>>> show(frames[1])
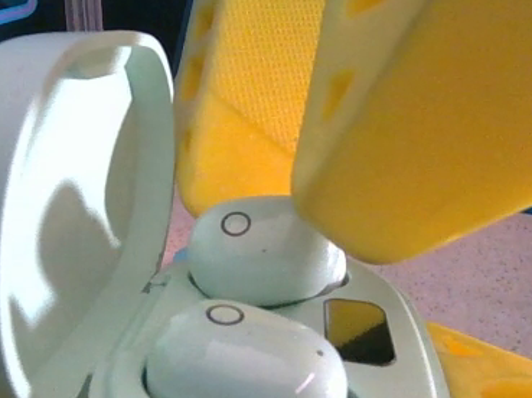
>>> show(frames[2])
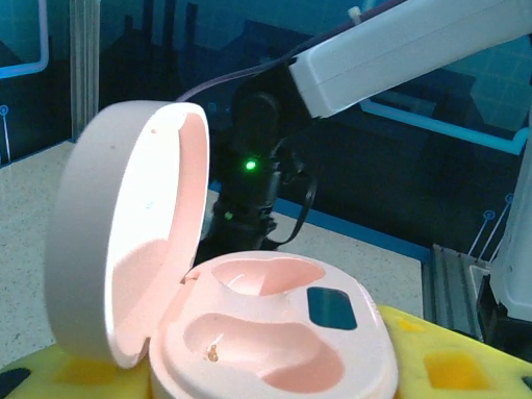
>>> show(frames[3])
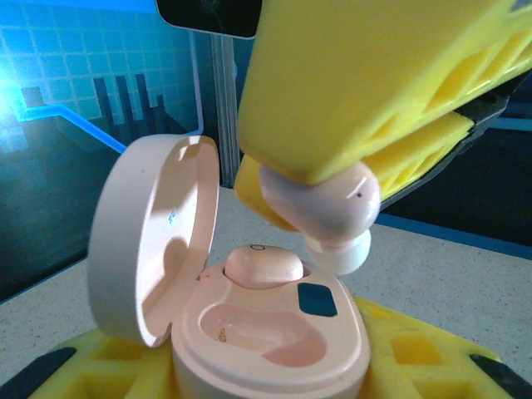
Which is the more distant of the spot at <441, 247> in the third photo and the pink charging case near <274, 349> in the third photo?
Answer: The spot at <441, 247> in the third photo.
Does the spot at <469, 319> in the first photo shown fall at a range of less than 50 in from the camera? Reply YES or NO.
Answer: YES.
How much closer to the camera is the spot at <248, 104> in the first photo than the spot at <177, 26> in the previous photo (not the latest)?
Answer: 23.7 in.
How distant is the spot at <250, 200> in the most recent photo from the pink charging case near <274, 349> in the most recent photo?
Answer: 1.1 in.
